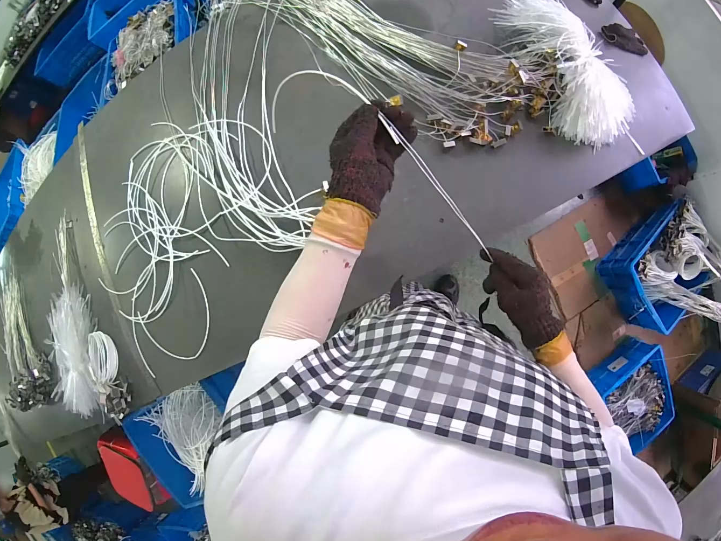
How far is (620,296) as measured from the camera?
113.1cm

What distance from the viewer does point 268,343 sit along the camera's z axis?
36.5cm

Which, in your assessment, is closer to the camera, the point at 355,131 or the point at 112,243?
the point at 355,131

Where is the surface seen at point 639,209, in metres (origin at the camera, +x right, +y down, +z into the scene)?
(1.293, -0.273, 1.115)

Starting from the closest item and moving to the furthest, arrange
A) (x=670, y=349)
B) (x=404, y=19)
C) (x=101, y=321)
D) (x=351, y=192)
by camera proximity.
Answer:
(x=351, y=192), (x=404, y=19), (x=101, y=321), (x=670, y=349)

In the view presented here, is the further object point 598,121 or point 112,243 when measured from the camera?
point 112,243

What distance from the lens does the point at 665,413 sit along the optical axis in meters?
0.937

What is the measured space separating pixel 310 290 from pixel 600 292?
56.94 inches

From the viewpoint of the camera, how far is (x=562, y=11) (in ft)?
1.532

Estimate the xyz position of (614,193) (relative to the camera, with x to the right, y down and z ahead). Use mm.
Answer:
(1218, -364, 1218)

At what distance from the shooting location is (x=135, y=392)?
0.708m

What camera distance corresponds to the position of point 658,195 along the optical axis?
100.0 cm

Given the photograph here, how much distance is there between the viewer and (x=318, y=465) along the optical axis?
0.189 m

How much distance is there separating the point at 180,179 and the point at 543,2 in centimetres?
98.2

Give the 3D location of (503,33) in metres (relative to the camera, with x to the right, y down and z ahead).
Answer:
(0.348, -0.599, 0.619)

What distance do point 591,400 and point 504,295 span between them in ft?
0.660

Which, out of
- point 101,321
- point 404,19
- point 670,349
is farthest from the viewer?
point 670,349

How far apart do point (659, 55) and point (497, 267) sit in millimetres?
1304

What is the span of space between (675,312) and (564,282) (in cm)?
56.7

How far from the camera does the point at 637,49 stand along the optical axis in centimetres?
52.9

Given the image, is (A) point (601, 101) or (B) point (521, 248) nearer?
(A) point (601, 101)

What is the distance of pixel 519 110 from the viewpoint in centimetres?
61.2

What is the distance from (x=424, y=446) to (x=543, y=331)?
0.271 metres
